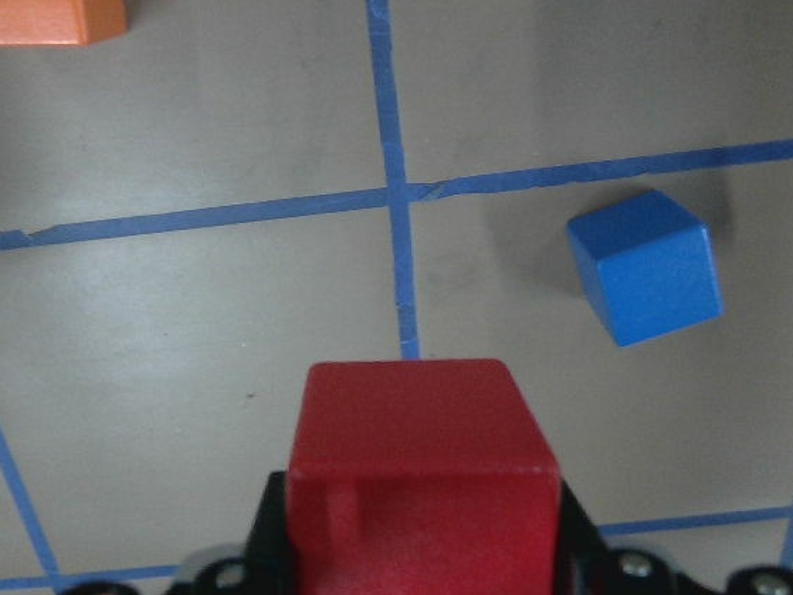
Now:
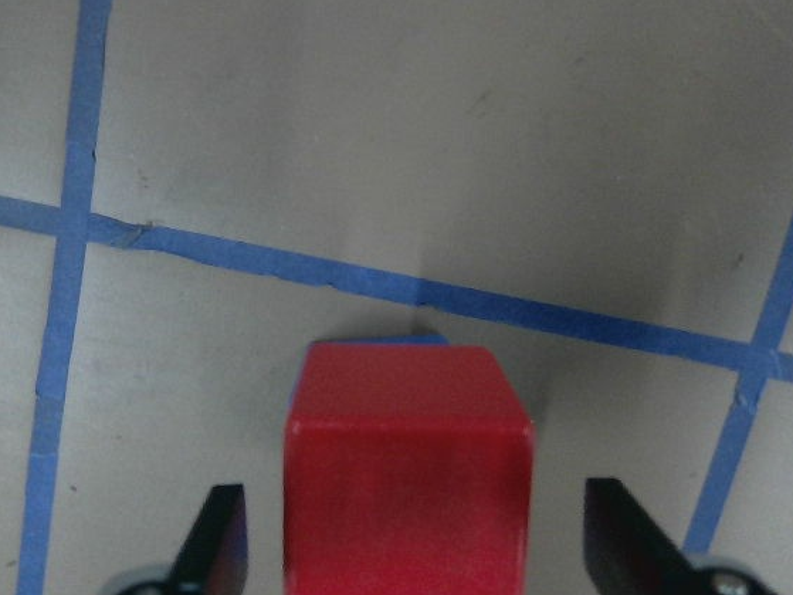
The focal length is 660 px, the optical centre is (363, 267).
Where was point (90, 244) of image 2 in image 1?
[411, 204]
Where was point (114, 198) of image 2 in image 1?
[420, 170]
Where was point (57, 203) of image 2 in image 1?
[384, 185]
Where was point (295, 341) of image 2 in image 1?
[557, 223]
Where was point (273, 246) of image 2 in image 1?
[531, 168]
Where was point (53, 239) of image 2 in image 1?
[386, 208]
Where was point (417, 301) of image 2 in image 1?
[636, 173]
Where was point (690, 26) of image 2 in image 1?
out of view
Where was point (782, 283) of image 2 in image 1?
out of view
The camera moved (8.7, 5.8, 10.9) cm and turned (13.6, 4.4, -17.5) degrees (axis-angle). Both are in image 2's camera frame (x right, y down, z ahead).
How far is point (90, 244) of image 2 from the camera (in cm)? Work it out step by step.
In image 1: (411, 204)
Lens distortion: small
Without the rotation = (411, 204) rotated by (-13.6, -4.4, 17.5) degrees = (354, 369)
Shift in x = 354 − 90 = 264 px
Pixels from centre = 354 − 363 = -9 px
Depth = (focal length × move right − pixels from centre × move ahead) ÷ shift = (660 × 8.7 − (-9) × 10.9) ÷ 264 = (5742 − (-98.1)) ÷ 264 = 5840.1 ÷ 264 = 22.1 cm
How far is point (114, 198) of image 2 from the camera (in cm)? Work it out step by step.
In image 1: (420, 170)
Lens distortion: small
Without the rotation = (420, 170) rotated by (-13.6, -4.4, 17.5) degrees = (372, 339)
Shift in x = 372 − 114 = 258 px
Pixels from centre = 372 − 363 = 9 px
Depth = (focal length × move right − pixels from centre × move ahead) ÷ shift = (660 × 8.7 − 9 × 10.9) ÷ 258 = (5742 − 98.1) ÷ 258 = 5643.9 ÷ 258 = 21.9 cm
